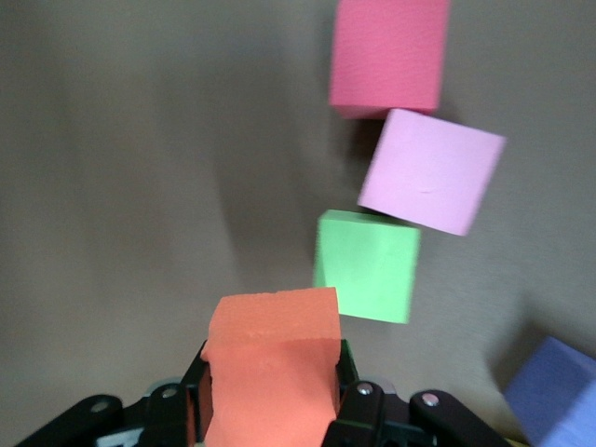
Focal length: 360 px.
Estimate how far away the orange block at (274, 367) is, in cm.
13.4
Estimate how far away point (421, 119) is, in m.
0.207
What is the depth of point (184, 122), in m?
0.298
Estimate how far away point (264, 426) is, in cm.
13.6
